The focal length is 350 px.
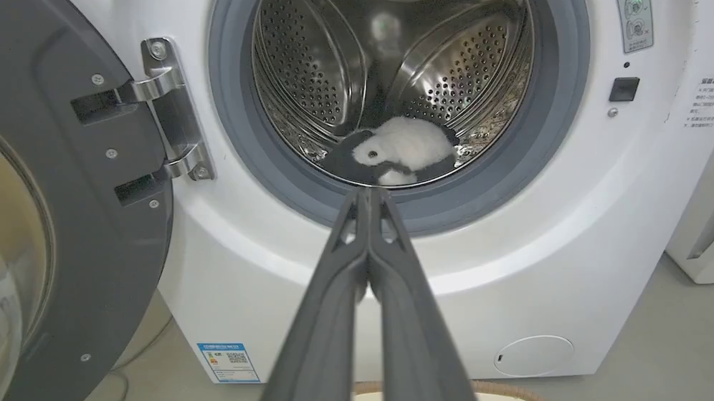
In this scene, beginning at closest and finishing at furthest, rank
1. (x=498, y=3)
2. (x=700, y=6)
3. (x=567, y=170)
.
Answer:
(x=700, y=6), (x=567, y=170), (x=498, y=3)

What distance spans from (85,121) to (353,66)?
1.639 feet

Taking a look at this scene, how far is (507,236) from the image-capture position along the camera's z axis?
15.91 inches

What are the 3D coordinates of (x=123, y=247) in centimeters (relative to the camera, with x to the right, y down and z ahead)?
(-20.7, 4.1, 31.8)

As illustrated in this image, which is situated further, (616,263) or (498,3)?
(498,3)

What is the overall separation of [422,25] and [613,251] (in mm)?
486

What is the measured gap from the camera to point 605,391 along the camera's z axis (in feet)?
1.767

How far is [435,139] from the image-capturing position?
1.849 ft

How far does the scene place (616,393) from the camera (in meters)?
0.535

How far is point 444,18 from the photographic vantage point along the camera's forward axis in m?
0.614

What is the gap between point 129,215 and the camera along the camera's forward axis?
0.309 m

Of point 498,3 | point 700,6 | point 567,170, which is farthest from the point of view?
point 498,3

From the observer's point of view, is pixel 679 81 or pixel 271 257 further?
pixel 271 257

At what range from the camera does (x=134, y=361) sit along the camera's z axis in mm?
667

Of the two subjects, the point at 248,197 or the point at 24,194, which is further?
the point at 248,197

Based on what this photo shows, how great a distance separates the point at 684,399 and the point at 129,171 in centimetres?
80.2

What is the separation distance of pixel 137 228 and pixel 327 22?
495 millimetres

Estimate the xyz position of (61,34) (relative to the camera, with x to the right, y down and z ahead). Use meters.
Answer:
(-0.201, -0.113, 0.231)

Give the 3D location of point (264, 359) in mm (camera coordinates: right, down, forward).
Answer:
(-138, 236, 540)

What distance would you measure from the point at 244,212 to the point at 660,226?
1.512 feet

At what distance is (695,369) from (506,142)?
21.62 inches

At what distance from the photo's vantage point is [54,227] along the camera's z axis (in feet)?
0.908

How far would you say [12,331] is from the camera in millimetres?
216
